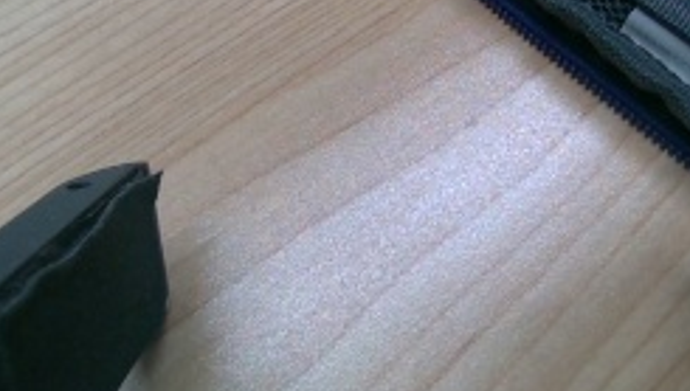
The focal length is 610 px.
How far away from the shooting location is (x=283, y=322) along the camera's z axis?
9.7cm

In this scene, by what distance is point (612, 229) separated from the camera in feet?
0.326

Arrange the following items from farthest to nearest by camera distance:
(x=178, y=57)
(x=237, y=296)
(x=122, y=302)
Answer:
(x=178, y=57)
(x=237, y=296)
(x=122, y=302)

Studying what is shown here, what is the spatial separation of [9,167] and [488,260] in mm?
85

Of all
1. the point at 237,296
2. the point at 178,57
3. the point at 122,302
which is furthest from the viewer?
the point at 178,57

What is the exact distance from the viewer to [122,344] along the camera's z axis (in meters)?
0.080

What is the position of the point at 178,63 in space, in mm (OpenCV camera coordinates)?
(-31, -25, 119)

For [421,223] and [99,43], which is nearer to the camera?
[421,223]

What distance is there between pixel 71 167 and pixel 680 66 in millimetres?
108

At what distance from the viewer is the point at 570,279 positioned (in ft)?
0.317

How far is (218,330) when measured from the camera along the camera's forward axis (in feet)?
0.321

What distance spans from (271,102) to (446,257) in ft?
0.142

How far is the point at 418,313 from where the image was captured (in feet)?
0.316

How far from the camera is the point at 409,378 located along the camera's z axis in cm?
9.2

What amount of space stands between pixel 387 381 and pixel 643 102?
6.7 centimetres

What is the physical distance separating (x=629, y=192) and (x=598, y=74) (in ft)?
0.077

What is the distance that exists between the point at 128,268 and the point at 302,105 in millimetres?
47

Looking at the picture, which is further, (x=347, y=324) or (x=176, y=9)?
(x=176, y=9)

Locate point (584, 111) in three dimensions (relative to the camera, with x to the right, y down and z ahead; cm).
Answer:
(4.4, -1.6, 10.9)

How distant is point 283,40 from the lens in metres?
0.120

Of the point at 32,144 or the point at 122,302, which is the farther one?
the point at 32,144

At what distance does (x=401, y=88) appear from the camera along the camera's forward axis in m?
0.114

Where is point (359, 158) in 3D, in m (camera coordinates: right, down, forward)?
(0.003, -0.006, 0.108)
